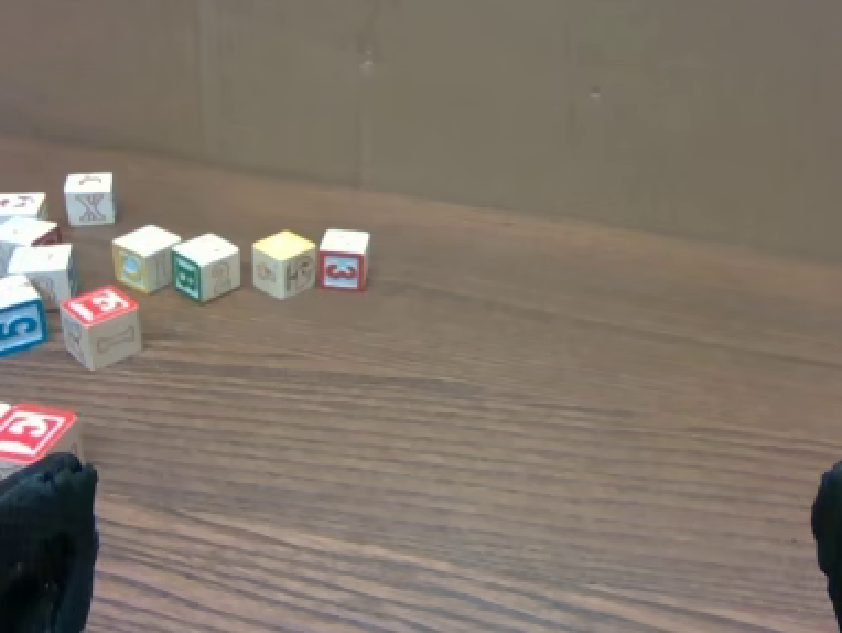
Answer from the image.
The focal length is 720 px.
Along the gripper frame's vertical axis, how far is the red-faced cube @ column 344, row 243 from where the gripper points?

down 13 cm

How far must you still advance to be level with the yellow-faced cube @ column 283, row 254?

34 cm

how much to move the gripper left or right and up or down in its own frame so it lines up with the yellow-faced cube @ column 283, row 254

left 12 cm, down 13 cm

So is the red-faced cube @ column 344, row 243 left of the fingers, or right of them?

left

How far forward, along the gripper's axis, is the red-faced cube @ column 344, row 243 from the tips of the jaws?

36 cm

